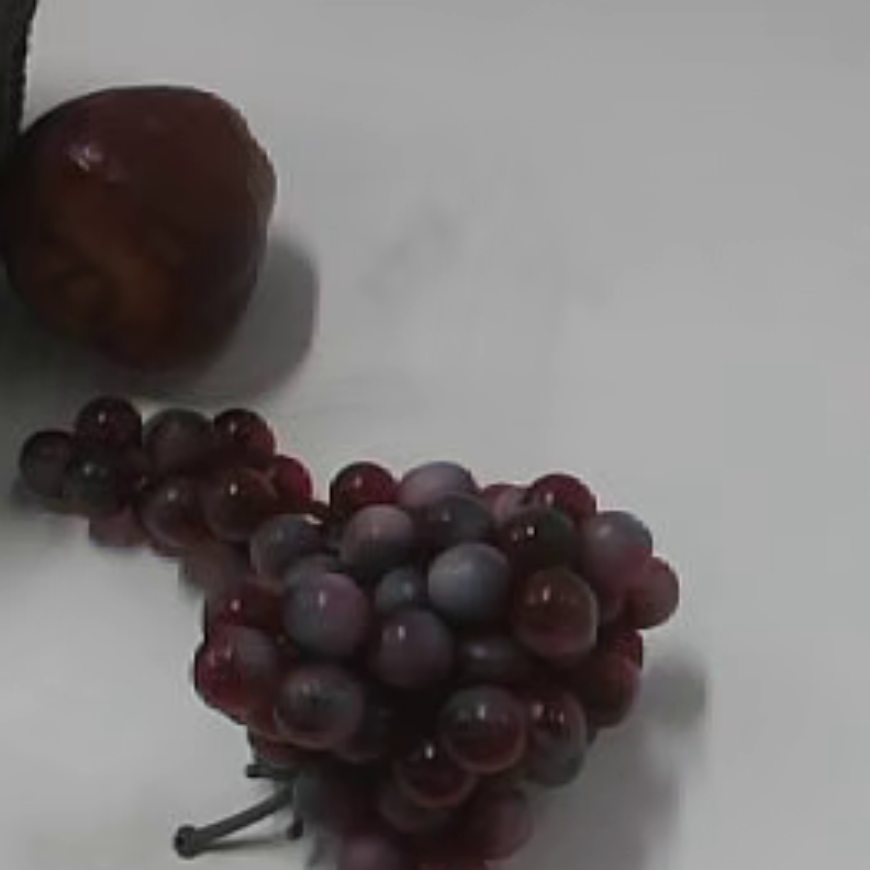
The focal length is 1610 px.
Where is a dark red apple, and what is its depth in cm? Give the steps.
Position in the image: (140, 215)
Opposite edges: (89, 351), (178, 85)
Size in the image = sqrt((178 - 89)^2 + (351 - 85)^2) = 280 px
Actual size ≈ 7.6 cm
Distance from the camera = focal length * actual size / size in the image = 1610 * 7.6 / 280 = 43.7 cm
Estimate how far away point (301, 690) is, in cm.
31.9
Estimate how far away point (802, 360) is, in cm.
47.7
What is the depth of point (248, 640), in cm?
32.1
